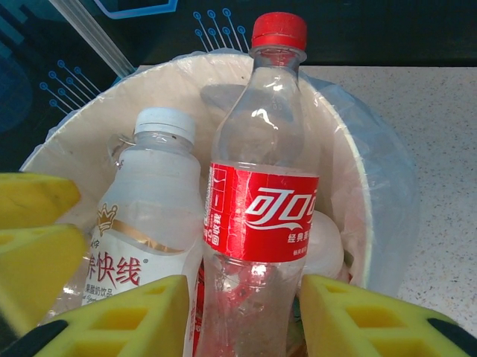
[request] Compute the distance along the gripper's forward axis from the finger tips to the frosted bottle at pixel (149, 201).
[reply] ~7.4cm.
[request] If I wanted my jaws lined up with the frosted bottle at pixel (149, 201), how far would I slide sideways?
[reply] Left: 5.2cm.
